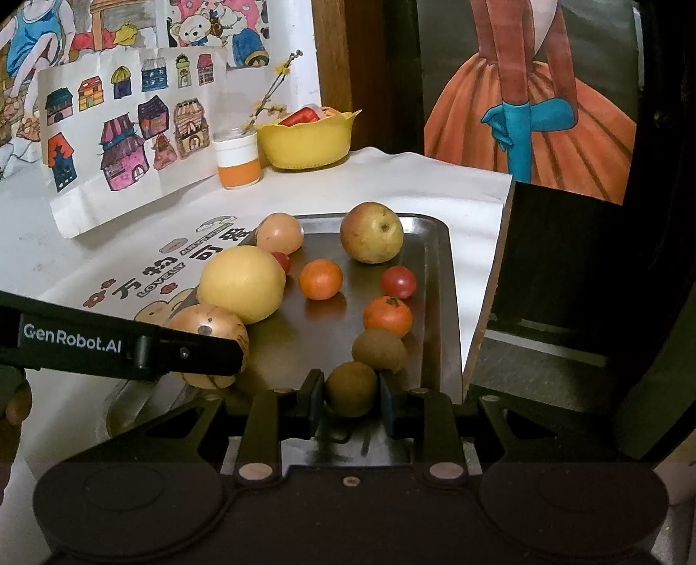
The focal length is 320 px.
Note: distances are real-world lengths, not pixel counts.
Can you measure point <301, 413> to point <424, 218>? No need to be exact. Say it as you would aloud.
Twenty-seven centimetres
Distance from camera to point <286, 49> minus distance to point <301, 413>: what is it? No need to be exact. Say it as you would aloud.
Forty-nine centimetres
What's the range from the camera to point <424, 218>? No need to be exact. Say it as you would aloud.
Thirty-two centimetres
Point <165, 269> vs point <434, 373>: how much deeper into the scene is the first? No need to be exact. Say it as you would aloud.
Fifteen centimetres
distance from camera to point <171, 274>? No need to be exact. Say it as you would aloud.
Thirty-one centimetres
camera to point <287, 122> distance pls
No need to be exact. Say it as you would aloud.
Fifty-five centimetres
